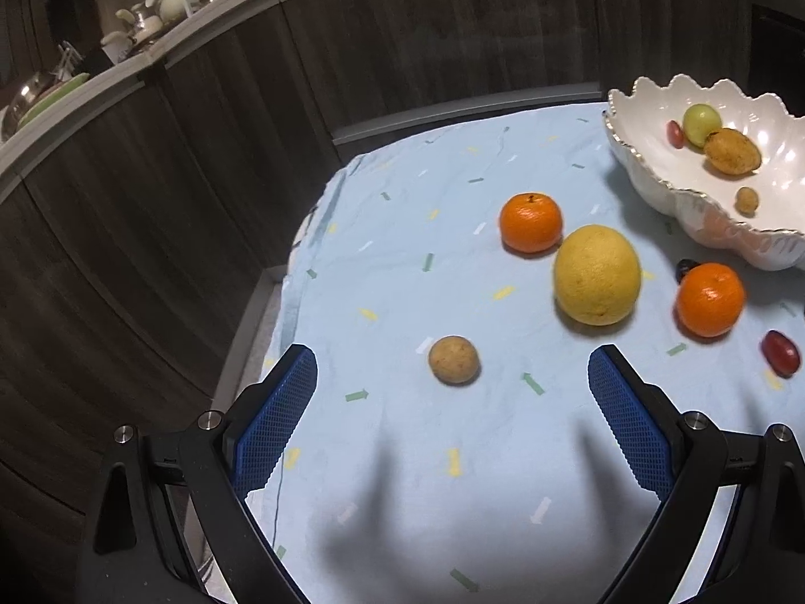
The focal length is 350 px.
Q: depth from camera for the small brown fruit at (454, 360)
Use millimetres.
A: Approx. 179mm.
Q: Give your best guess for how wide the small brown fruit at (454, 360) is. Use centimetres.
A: Approx. 2.7cm.
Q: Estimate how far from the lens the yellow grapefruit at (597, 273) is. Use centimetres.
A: Approx. 17.2cm.
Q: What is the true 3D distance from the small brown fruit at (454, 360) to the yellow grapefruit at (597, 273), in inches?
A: Approx. 3.5in.
